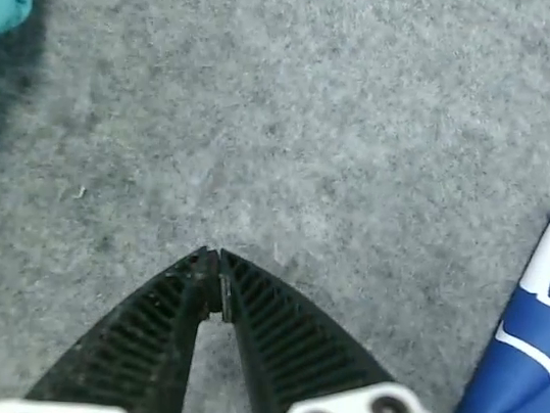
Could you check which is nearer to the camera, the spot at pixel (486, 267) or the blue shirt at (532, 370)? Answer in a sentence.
Looking at the spot at pixel (486, 267) and the blue shirt at (532, 370), the camera sits closer to the blue shirt at (532, 370).
